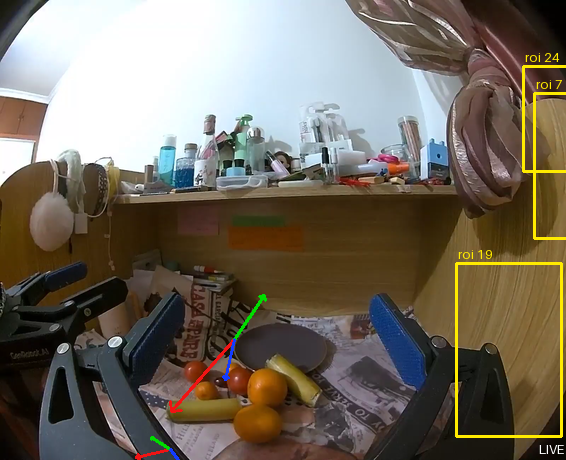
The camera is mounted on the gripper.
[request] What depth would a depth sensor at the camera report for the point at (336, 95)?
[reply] 19.9 inches.
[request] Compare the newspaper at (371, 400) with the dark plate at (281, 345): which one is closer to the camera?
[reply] The newspaper.
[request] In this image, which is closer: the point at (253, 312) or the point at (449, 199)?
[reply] The point at (449, 199).
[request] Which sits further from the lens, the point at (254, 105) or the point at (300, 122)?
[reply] The point at (254, 105).
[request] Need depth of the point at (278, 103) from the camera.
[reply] 21.4 inches.
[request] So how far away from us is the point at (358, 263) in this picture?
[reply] 20.9 inches.
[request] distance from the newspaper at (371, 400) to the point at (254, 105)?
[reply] 29.5 inches.
